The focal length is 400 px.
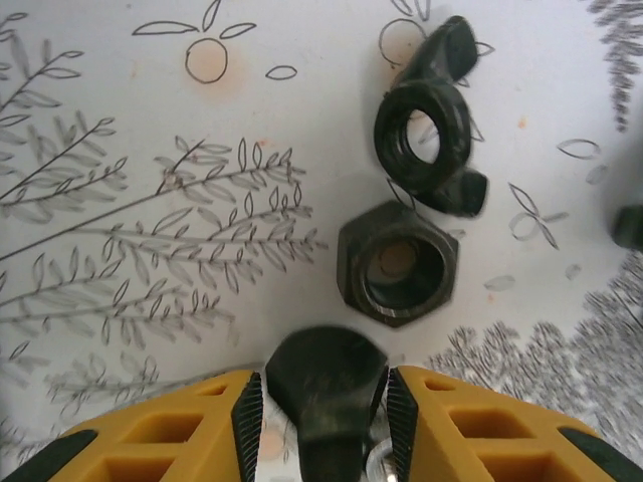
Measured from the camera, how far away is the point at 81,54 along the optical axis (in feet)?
0.24

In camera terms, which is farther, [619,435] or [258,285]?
[619,435]

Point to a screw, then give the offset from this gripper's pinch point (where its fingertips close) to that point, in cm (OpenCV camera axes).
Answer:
(327, 387), offset (0.0, -0.4, -1.1)

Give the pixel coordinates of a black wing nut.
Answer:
(427, 126)

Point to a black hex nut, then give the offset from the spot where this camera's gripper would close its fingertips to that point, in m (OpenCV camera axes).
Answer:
(395, 263), offset (0.017, -0.030, 0.000)

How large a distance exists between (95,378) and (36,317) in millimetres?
20

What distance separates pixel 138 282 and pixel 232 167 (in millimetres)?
34

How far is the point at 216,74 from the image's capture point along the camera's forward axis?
0.08 metres

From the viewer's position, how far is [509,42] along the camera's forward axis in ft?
0.27

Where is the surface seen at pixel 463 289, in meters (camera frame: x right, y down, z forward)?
(0.036, 0.012, 0.098)

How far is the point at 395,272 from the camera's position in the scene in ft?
0.31

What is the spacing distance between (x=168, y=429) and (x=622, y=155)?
0.12 metres

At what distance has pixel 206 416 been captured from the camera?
0.07m

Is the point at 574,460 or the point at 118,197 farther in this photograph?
the point at 118,197

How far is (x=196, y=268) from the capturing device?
0.293 feet

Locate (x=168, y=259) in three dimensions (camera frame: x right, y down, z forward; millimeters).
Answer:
(-33, 4, 88)

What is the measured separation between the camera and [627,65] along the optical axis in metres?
0.09

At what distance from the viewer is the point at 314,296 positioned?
9.4 cm
